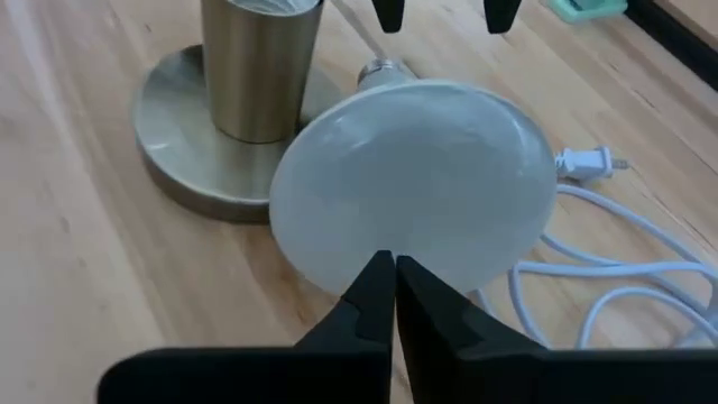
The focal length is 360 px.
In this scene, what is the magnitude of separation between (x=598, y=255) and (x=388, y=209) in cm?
16.5

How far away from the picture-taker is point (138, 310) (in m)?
0.14

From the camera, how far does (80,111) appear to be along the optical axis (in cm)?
16.6

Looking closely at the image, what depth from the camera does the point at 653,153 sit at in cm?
28.8

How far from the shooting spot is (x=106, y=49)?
0.609 feet

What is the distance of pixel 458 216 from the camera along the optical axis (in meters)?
0.12

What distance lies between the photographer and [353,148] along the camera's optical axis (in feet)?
0.38

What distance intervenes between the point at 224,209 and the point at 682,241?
0.957 feet

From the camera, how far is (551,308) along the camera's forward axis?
188 mm

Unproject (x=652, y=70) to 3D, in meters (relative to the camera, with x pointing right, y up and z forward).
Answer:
(0.285, 0.130, 0.355)

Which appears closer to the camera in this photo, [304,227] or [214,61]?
[304,227]

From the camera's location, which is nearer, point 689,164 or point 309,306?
point 309,306

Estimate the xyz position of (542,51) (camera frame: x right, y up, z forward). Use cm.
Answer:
(15.5, 13.0, 31.2)

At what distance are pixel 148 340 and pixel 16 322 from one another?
4.2 cm

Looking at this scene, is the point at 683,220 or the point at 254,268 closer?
the point at 254,268

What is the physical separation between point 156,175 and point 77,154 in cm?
3.5

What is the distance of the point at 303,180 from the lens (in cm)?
12.0
